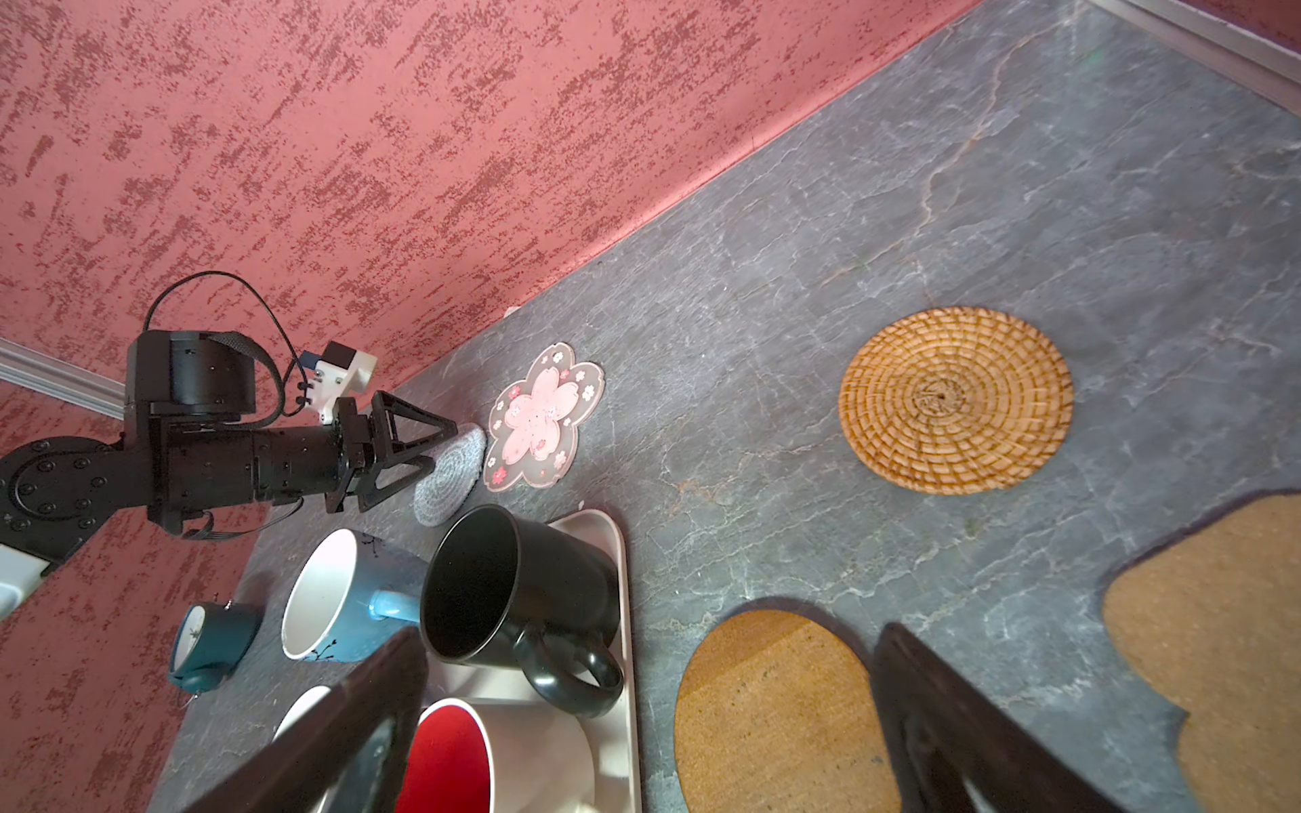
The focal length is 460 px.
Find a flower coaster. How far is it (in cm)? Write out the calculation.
Position in the image: (544, 404)
Edge pixels: (509, 487), (570, 347)
Apparent size = sqrt((570 - 509)^2 + (487 - 347)^2) = 153 px
Real size ≈ 14.2 cm
Distance = focal length * real size / apparent size = 460 * 14.2 / 153 = 42.7 cm
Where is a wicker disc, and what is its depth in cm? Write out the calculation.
Position in the image: (955, 387)
Edge pixels: (956, 307), (956, 494)
Apparent size = 494 - 307 = 187 px
Real size ≈ 10.4 cm
Distance = focal length * real size / apparent size = 460 * 10.4 / 187 = 25.6 cm
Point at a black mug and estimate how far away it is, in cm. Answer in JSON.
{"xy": [522, 588], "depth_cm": 24.0}
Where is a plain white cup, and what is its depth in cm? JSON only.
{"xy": [539, 752], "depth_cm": 24.1}
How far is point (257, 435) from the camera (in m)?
0.364
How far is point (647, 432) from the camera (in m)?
0.365
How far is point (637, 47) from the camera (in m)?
0.400
